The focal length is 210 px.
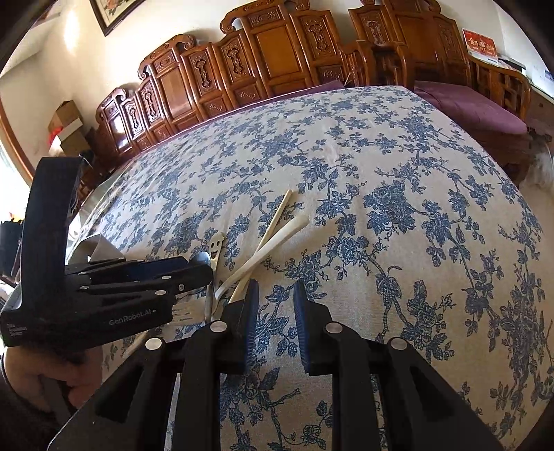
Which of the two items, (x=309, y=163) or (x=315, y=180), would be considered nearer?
(x=315, y=180)

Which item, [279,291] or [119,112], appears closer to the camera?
[279,291]

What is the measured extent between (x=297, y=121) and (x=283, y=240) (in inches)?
11.22

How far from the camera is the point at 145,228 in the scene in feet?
0.973

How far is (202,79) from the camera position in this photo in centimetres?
100.3

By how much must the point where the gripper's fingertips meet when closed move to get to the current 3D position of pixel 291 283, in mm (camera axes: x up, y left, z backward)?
(-2, -11, -33)

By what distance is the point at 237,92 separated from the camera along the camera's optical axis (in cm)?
103.5

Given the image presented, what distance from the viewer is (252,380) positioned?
12.1 centimetres

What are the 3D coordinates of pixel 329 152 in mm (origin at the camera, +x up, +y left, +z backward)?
(109, -71, -263)

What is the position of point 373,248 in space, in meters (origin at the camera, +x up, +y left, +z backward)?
(-0.011, -0.078, -0.157)

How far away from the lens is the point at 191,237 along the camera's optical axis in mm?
239

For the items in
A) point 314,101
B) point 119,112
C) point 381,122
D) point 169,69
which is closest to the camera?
point 381,122

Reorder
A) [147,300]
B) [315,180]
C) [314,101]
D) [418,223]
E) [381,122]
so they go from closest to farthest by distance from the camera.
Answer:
[147,300]
[418,223]
[315,180]
[381,122]
[314,101]

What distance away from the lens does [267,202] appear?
234 millimetres

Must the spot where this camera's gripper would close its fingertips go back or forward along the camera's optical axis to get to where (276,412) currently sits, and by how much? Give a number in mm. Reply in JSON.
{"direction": "back", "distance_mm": 28}

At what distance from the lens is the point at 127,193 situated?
459mm

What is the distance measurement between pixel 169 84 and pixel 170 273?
4.920 feet

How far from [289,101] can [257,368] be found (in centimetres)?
56.9

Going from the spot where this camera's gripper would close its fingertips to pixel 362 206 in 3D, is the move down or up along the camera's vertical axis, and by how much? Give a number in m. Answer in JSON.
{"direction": "up", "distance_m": 0.062}

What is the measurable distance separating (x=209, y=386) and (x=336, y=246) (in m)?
0.143

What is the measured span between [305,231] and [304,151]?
14.4 cm

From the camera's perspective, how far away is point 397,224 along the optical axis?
6.35 inches

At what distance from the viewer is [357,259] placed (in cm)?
15.5

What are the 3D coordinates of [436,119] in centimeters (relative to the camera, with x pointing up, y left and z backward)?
(20.0, -28.1, -25.2)

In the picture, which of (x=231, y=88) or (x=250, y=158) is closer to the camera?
(x=250, y=158)

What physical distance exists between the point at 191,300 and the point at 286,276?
9.1 cm

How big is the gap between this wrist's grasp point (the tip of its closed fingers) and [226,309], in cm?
4.3
